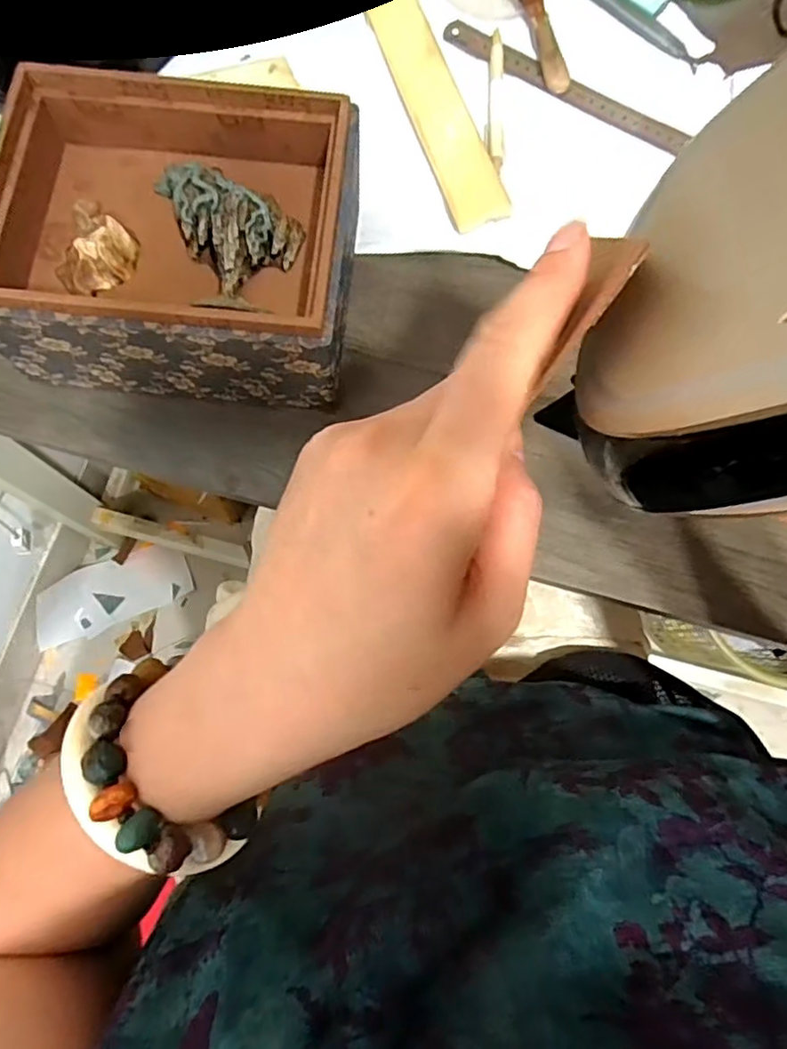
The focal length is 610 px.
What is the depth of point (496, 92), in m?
0.49
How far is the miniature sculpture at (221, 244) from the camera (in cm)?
38.7
